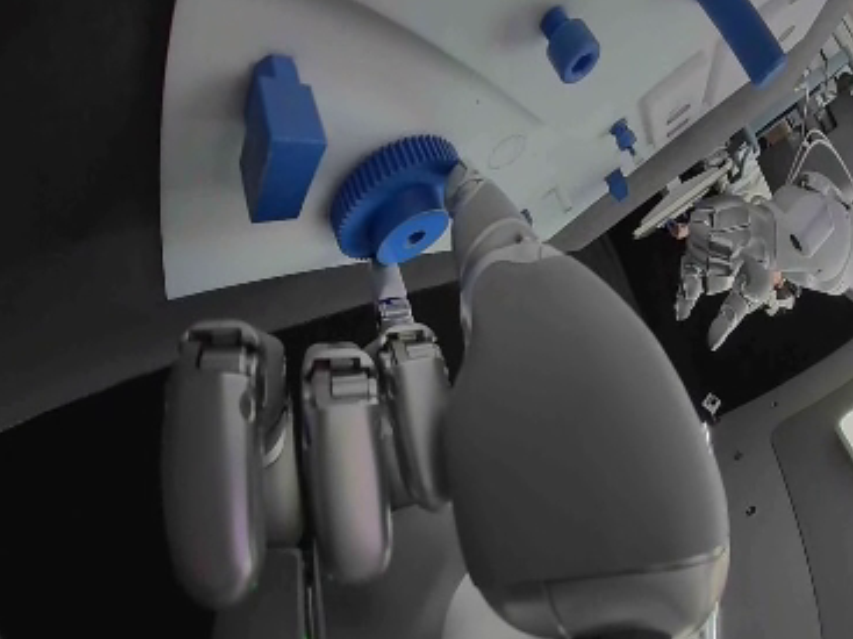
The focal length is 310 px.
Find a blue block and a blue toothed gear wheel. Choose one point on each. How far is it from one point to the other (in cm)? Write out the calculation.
Blue block: at (284, 140), depth ~ 4.8 cm
Blue toothed gear wheel: at (389, 207), depth ~ 11.2 cm
Difference in the image plane ~ 0.7 cm
Depth difference = 11.2 - 4.8 = 6.4 cm
Distance = sqrt(difference in the image plane**2 + depth difference**2) = sqrt(0.7**2 + 6.4**2) = 6.4 cm
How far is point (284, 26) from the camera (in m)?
0.050
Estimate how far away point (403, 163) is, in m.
0.102
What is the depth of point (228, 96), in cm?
5.5
